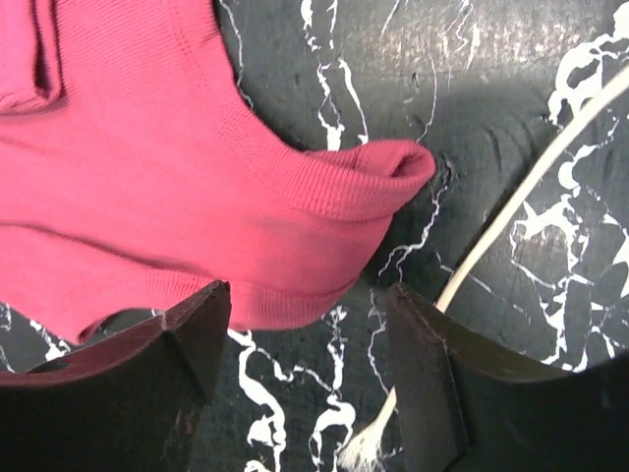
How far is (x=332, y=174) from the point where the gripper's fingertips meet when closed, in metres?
0.04

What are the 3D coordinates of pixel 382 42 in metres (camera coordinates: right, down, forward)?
(0.026, -0.074, 0.163)

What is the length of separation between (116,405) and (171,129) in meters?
0.15

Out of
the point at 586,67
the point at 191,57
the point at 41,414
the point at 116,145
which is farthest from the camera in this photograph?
the point at 116,145

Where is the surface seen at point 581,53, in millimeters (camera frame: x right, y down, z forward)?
(93, -64, 146)

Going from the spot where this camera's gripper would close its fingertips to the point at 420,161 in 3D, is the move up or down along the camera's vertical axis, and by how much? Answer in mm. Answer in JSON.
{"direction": "up", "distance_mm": 47}

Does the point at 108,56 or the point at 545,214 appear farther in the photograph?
the point at 108,56

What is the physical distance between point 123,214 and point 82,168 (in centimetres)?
3.1

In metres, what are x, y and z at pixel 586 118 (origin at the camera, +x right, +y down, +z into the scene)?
(0.087, -0.038, 0.134)

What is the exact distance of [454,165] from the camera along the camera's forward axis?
0.17 meters

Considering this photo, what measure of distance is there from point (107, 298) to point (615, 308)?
0.768ft

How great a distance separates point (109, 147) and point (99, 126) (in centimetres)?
1.1

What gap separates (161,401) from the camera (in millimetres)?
87

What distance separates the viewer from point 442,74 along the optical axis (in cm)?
16.0

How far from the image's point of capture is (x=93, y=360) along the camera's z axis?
0.259ft

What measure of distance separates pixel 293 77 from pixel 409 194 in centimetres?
6.9

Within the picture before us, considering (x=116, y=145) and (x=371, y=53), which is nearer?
(x=371, y=53)

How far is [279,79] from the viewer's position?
17.8cm

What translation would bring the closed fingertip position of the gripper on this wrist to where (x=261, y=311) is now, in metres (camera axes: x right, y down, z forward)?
(-0.020, 0.014, 0.038)

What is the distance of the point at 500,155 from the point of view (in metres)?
0.16

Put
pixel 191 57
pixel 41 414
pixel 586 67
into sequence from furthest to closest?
pixel 191 57, pixel 586 67, pixel 41 414

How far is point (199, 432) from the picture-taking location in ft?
0.37

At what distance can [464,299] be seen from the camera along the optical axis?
0.18 meters

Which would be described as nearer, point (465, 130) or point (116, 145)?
point (465, 130)

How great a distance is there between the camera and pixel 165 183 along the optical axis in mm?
202

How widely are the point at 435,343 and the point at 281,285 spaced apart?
0.11 m

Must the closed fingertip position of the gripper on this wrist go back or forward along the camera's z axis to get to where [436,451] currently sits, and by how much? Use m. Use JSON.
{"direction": "back", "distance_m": 0.067}
